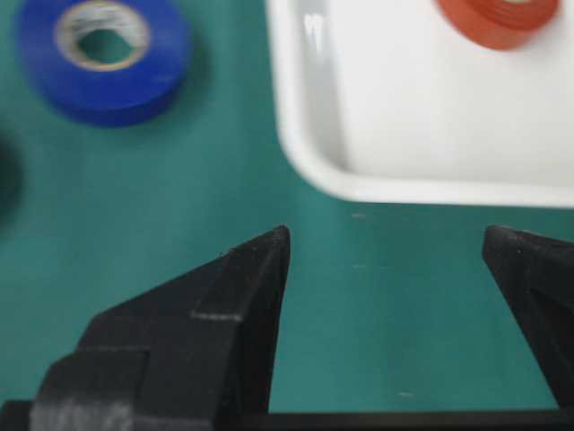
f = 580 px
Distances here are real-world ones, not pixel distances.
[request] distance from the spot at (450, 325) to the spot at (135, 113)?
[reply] Around 17.6 centimeters.
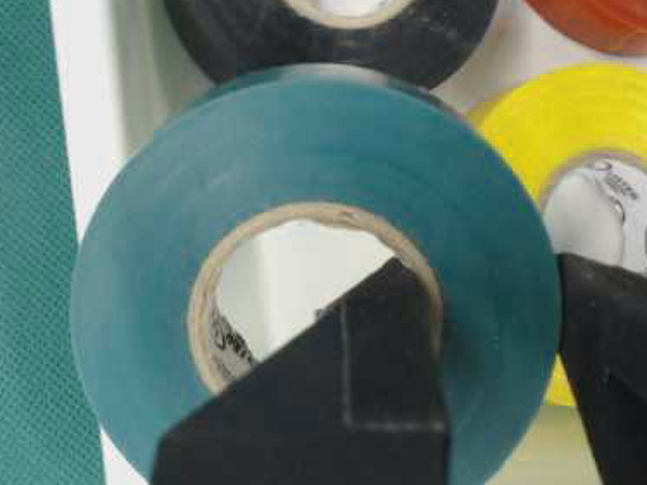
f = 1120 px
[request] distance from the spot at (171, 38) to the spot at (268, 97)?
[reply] Around 9.3 centimeters.
